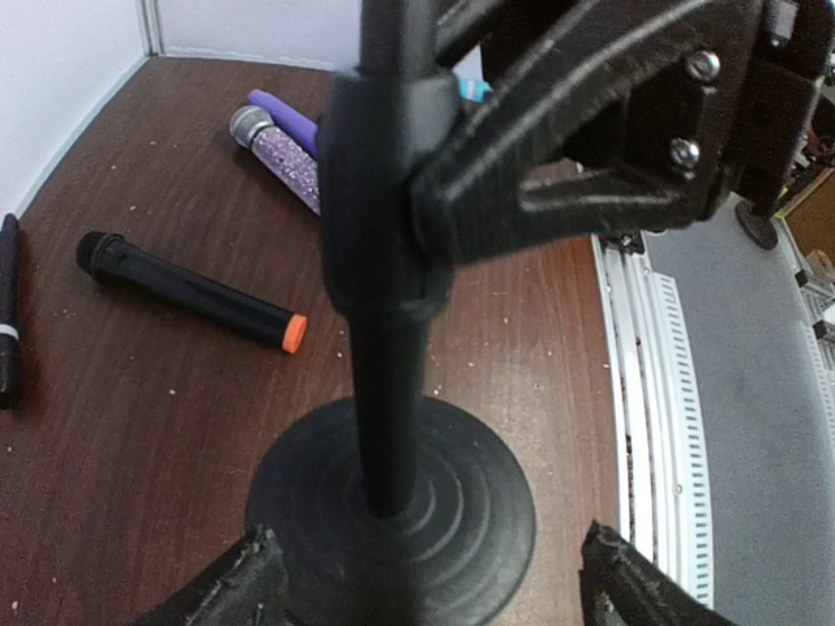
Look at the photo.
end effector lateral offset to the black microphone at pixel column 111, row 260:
Left 0.29 m.
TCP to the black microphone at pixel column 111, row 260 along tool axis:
0.25 m.
